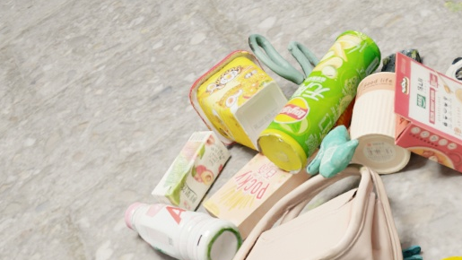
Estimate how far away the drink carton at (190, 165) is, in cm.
115.5
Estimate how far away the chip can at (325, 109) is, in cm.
110.0
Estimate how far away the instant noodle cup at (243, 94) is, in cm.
115.2
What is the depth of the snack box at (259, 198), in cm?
110.0
